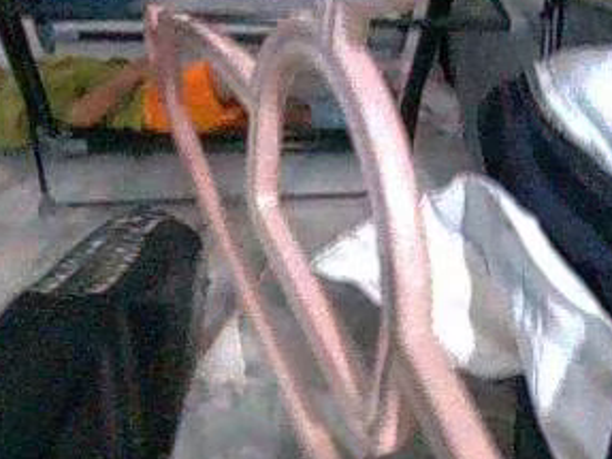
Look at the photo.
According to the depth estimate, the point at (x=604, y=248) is 274 millimeters from the camera.
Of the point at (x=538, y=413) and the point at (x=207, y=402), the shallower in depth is the point at (x=538, y=413).
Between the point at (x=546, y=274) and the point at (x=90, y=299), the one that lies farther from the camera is the point at (x=546, y=274).
